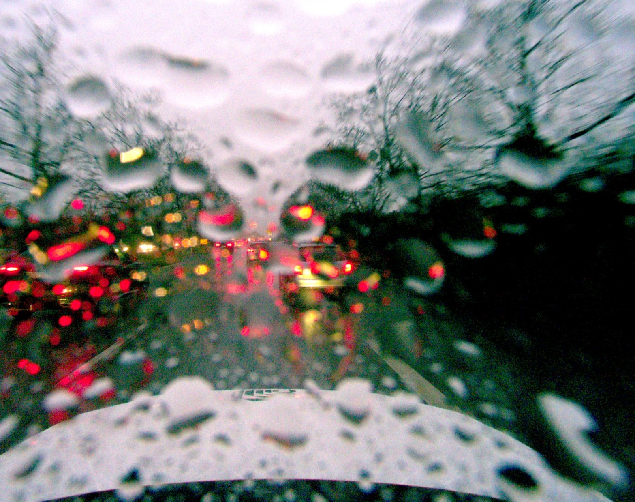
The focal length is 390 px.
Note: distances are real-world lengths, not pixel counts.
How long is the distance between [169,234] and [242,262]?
1880 cm

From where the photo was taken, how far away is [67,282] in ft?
20.2

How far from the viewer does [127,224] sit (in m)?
27.8

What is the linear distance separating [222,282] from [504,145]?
129ft

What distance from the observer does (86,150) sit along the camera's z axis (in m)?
15.1

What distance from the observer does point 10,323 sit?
19.8 feet

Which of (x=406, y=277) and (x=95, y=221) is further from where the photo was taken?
(x=95, y=221)

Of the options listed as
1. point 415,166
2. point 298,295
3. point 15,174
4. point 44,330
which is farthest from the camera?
point 415,166

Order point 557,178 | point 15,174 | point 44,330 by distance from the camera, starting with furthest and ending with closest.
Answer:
point 15,174 > point 557,178 > point 44,330

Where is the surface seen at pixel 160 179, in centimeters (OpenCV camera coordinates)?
(-1273, -569, 3002)

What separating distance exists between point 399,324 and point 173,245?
36.9 m

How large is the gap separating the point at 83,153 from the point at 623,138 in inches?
757

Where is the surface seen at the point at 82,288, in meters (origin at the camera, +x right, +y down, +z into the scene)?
(-4.15, 0.66, 6.40)

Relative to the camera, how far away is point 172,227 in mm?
39676

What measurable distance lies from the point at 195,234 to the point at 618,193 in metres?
43.6

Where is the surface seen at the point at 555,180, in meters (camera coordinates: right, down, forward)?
(7.28, -2.20, 13.51)

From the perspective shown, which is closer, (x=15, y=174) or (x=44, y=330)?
(x=44, y=330)

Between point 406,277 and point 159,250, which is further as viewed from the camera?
point 159,250

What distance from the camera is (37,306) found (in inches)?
232

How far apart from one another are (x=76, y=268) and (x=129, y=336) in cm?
185

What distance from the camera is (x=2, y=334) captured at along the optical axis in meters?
5.61

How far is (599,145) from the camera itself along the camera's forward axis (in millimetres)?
12518

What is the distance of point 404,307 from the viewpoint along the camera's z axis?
30.5 feet
